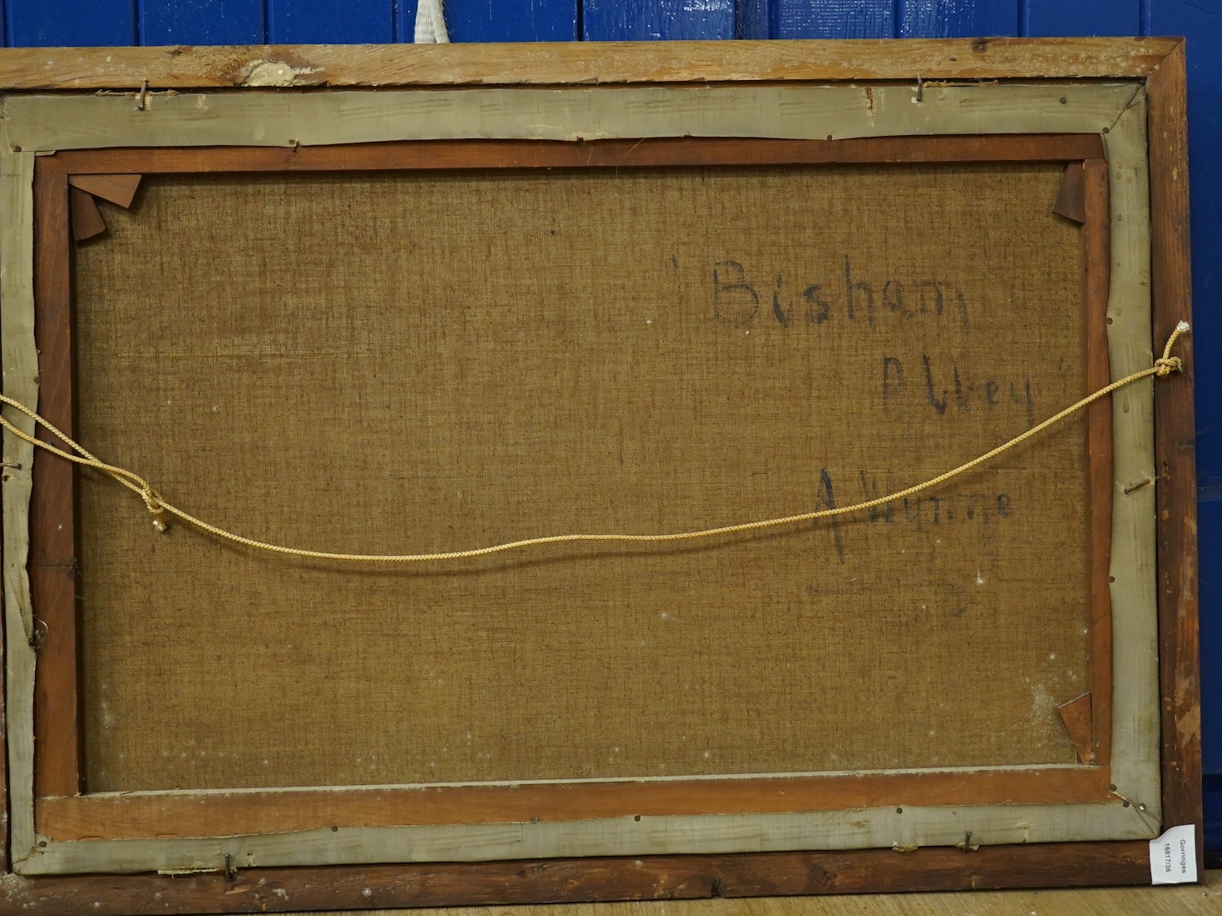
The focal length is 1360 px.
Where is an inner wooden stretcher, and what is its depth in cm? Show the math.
Pixel: (547, 431)
Endpoints: (31, 513), (1106, 455)
Size in pixels = √((1106 − 31)² + (513 − 455)²) = 1077 px
Physical size ≈ 62.0 cm
Distance = focal length × physical size / size in pixels = 1360 × 62.0 / 1077 = 78.3 cm
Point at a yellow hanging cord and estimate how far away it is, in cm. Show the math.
Pixel: (521, 544)
Endpoints: (21, 437), (1178, 364)
Size in pixels = √((1178 − 21)² + (437 − 364)²) = 1159 px
Physical size ≈ 65.1 cm
Distance = focal length × physical size / size in pixels = 1360 × 65.1 / 1159 = 76.4 cm
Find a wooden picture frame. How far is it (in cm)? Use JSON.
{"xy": [314, 876], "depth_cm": 76.8}
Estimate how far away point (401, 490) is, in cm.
78.1
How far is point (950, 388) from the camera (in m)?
0.790
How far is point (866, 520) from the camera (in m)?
0.790
